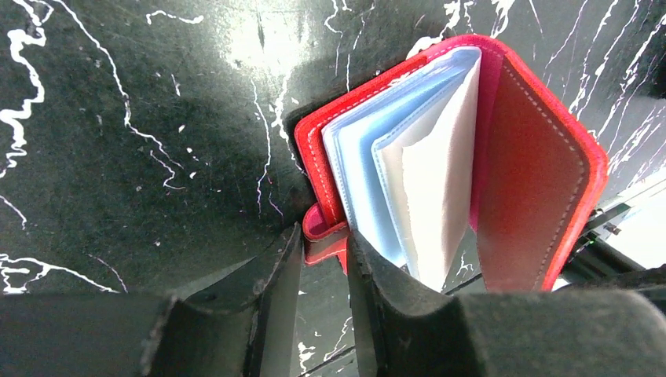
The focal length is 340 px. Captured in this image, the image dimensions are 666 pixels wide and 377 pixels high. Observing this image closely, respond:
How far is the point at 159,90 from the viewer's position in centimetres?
9.1

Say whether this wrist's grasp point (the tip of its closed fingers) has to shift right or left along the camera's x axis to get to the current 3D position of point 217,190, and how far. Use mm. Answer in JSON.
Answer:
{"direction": "left", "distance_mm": 36}

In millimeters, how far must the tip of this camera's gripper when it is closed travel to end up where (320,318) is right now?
82

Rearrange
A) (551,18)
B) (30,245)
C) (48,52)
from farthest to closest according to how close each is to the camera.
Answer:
(551,18) > (30,245) > (48,52)

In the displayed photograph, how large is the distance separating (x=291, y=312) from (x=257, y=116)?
0.07m

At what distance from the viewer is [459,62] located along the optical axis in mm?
122

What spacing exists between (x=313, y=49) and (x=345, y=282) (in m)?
0.13

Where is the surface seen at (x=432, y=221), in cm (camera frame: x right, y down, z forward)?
(4.3, 1.2, 13.8)

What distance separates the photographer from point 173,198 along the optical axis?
11.1 cm

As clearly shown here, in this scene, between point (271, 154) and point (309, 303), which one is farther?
point (309, 303)

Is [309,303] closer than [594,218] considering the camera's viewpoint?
Yes

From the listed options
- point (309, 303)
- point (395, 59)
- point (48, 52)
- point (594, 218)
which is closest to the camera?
point (48, 52)

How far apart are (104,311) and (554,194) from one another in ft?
0.36

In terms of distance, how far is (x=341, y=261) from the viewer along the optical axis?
0.18 metres

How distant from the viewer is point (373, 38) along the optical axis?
114 mm

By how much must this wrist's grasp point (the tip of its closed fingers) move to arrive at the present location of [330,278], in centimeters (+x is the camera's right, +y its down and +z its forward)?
(0.4, 2.9, 3.5)

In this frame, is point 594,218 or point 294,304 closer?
point 294,304

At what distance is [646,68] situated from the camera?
0.755ft

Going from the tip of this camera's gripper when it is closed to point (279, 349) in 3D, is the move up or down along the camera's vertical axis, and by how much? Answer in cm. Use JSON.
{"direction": "down", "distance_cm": 2.4}

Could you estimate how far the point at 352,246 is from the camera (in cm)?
12.0

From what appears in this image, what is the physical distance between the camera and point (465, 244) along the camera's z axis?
24.9cm

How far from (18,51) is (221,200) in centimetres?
6.5

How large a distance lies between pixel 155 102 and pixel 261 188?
0.156 ft

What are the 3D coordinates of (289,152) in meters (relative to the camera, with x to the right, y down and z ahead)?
(-0.014, -0.014, 0.124)

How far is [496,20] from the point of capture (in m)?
0.14

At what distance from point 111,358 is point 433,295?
6.4 centimetres

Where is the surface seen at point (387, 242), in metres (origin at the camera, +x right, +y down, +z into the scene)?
(0.028, 0.023, 0.157)
